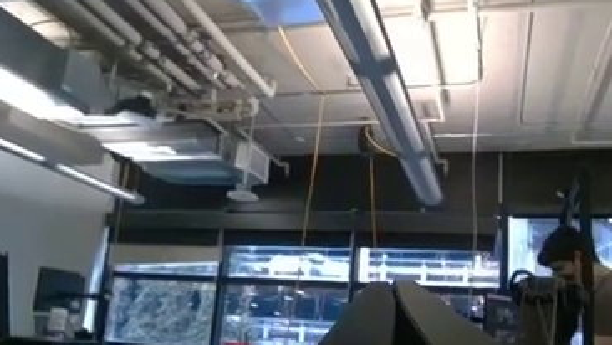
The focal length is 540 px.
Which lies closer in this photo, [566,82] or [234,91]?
[566,82]

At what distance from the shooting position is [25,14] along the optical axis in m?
3.671

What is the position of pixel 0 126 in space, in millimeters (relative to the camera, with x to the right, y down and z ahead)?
(-2406, -355, 4506)

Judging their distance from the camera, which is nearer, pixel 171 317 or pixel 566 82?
pixel 566 82

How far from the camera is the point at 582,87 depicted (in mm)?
3792

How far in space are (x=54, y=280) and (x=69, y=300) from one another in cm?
17.5

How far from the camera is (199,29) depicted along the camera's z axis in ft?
12.145

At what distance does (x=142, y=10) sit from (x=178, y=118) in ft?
4.696

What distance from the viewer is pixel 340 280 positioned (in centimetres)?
481.8

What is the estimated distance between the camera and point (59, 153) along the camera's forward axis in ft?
16.127

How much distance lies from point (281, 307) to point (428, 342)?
16.274 ft

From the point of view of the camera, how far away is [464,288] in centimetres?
444.4

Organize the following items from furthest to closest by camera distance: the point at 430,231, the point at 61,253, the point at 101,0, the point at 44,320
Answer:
the point at 61,253 > the point at 430,231 > the point at 44,320 > the point at 101,0

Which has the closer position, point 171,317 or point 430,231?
point 430,231

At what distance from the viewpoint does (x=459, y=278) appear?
4.494 metres

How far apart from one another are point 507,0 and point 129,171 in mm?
4057

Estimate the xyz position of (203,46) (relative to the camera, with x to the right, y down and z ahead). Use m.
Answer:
(-0.692, -0.855, 3.836)

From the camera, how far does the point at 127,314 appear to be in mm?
5343

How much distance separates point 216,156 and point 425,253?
2026mm

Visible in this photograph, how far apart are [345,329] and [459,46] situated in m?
3.665

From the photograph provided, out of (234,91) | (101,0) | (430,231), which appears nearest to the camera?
(101,0)

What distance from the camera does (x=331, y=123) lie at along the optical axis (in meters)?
4.746

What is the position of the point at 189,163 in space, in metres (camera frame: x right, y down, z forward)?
(-1.078, -0.077, 5.212)
